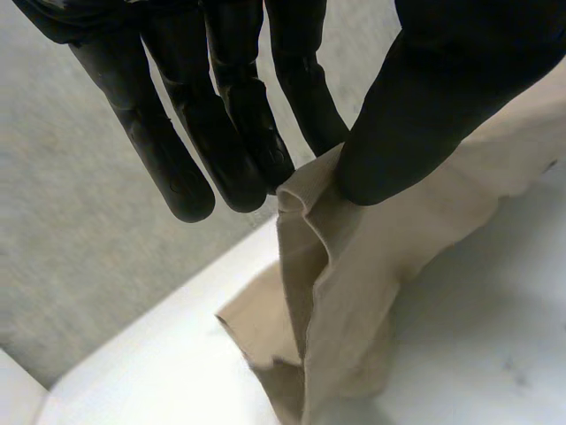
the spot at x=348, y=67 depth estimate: 93 centimeters
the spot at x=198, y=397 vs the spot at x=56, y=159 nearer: the spot at x=198, y=397
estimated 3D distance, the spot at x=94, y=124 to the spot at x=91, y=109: 3 centimeters
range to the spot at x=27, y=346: 71 centimeters
